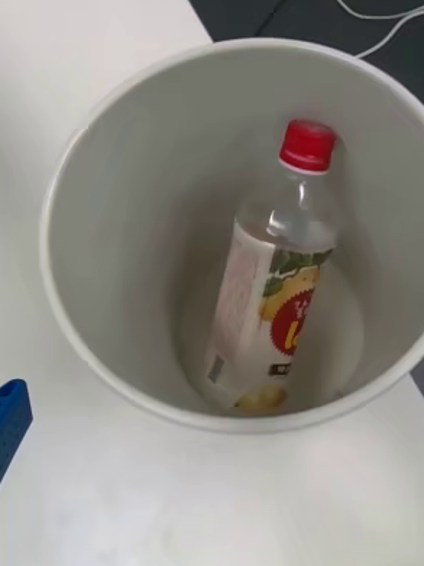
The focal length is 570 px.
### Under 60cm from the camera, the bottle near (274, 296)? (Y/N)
Y.

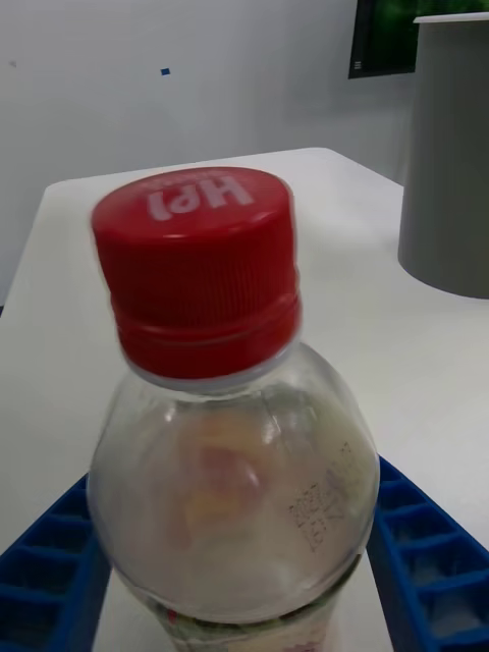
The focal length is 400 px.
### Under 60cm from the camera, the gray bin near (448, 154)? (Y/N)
Y.

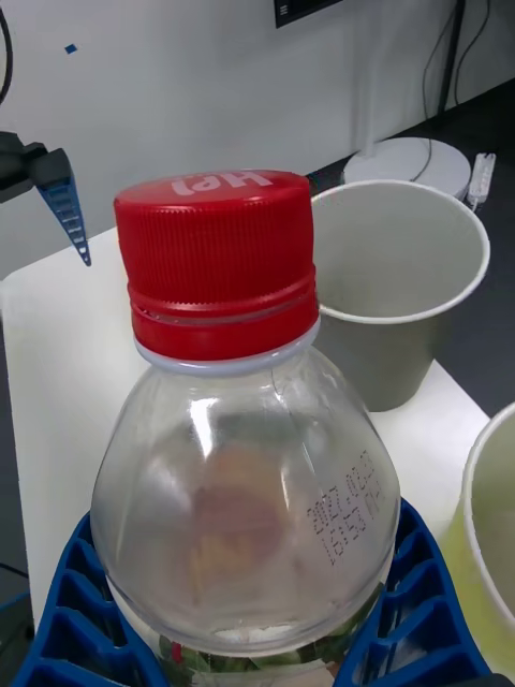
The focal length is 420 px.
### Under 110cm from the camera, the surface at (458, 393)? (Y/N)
Y.

